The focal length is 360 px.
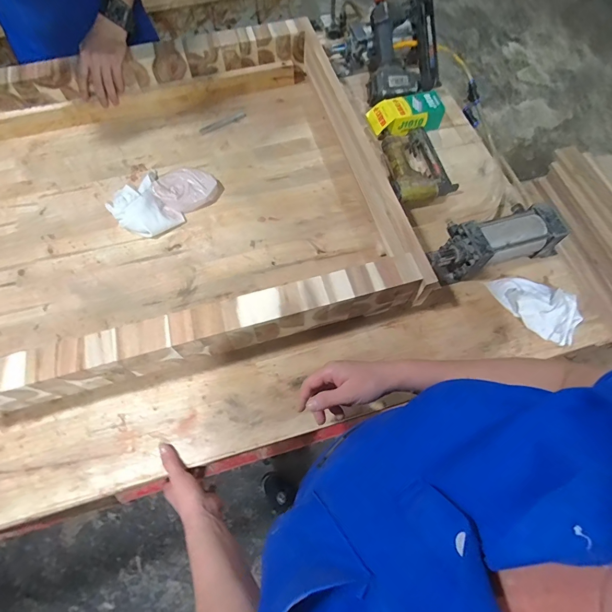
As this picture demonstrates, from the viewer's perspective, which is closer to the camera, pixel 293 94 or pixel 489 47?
pixel 293 94

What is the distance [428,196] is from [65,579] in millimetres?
1561

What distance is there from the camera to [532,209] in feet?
2.096

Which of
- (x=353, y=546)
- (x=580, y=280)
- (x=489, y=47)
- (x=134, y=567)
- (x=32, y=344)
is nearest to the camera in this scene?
(x=353, y=546)

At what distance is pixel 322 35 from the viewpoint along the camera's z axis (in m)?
0.938

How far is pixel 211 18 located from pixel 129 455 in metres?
1.669

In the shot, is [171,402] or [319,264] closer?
[171,402]

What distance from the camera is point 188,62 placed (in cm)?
77.4

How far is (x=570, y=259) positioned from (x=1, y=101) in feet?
5.893

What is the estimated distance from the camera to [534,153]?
6.144 ft

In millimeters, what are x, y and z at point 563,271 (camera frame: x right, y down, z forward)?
(485, -65, 674)

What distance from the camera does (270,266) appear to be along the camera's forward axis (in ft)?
2.228

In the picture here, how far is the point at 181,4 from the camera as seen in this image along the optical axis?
142.2cm

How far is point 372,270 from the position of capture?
0.556 metres

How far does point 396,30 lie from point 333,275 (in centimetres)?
67.1

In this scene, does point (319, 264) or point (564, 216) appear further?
point (564, 216)

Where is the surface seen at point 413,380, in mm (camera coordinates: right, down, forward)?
(131, 92, 436)

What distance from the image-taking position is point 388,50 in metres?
0.786

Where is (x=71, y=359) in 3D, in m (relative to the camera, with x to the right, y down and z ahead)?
(-0.325, 0.074, 0.496)

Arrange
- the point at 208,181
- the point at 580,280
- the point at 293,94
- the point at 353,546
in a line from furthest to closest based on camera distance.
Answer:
the point at 580,280
the point at 293,94
the point at 208,181
the point at 353,546

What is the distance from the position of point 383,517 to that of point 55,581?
1.467 meters

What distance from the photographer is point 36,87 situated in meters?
0.741

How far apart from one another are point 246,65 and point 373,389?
2.591 feet
